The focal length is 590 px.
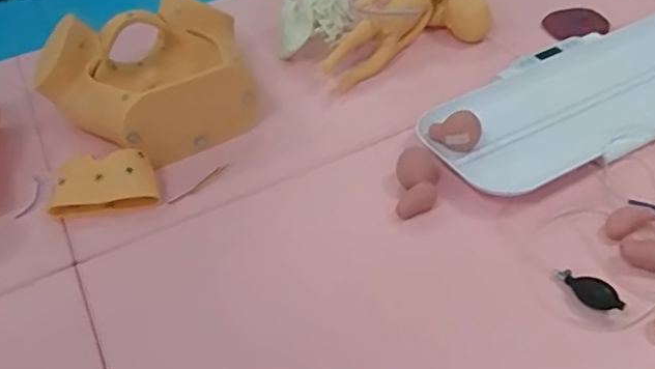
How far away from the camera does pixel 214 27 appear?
1.272 m

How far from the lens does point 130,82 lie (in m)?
1.291

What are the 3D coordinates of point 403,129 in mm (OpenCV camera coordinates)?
(147, -107, 1131)

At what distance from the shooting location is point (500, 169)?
3.313 feet

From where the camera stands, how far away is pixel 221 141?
112.7 centimetres

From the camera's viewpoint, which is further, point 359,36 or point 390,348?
point 359,36

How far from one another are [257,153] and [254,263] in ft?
0.783

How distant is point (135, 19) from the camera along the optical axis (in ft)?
3.996

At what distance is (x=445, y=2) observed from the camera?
1355 mm

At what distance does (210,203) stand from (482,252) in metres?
0.465

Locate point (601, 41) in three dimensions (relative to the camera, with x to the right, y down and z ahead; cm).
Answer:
(57.8, -30.1, 124.3)

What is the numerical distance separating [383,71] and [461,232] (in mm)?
471

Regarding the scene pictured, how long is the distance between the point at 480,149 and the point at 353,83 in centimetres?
33.6

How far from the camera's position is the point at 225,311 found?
0.941 metres

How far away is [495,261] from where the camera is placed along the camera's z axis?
2.978 ft

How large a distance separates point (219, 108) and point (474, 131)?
46.7 cm

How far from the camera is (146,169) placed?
3.362ft

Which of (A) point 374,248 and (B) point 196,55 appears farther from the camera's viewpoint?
(B) point 196,55

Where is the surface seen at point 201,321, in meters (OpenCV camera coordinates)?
(-0.200, 0.218, 0.930)

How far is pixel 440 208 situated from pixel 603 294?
277mm

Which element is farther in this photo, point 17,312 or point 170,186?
point 170,186

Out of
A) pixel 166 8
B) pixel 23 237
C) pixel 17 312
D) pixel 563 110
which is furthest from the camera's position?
pixel 166 8

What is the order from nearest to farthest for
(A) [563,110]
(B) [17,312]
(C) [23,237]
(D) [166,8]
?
(B) [17,312] → (C) [23,237] → (A) [563,110] → (D) [166,8]
